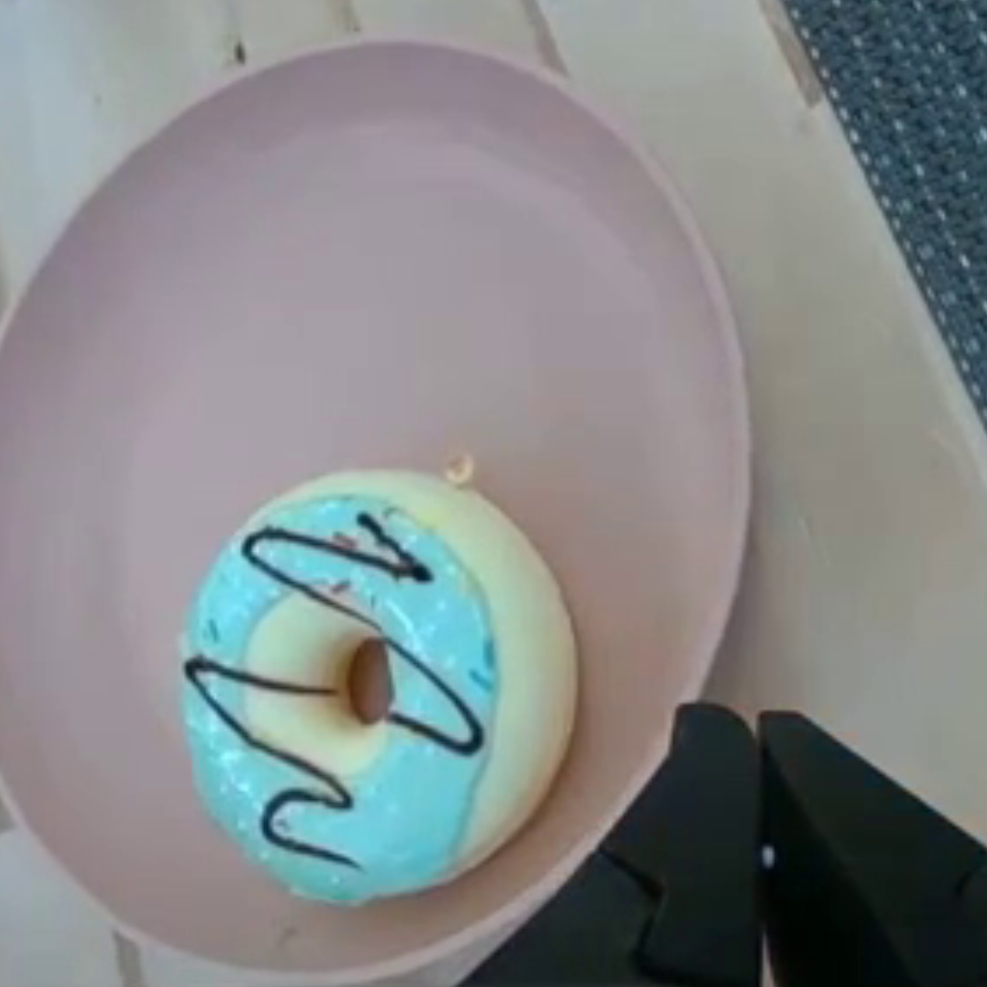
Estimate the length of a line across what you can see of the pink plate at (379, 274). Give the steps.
Real size ≈ 18.9 cm
Edge pixels: (204, 954), (502, 61)
Apparent size = √((502 - 204)² + (954 - 61)²) = 941 px
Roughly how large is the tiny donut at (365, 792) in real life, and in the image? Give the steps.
Real size ≈ 7.8 cm
Edge pixels: (379, 474), (379, 897)
Apparent size = 897 - 474 = 423 px
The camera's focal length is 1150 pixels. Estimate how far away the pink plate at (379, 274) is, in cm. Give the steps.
Depth = focal length · real size / apparent size = 1150 · 18.9 / 941 = 23.1 cm
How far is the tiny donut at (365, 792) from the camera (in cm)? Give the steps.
Depth = focal length · real size / apparent size = 1150 · 7.8 / 423 = 21.2 cm
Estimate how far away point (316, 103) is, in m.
0.253
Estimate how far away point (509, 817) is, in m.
0.204
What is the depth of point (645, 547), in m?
0.220
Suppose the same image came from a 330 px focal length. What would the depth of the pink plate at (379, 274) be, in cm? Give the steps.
Depth = focal length · real size / apparent size = 330 · 18.9 / 941 = 6.6 cm
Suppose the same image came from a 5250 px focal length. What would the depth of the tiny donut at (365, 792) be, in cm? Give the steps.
Depth = focal length · real size / apparent size = 5250 · 7.8 / 423 = 96.8 cm
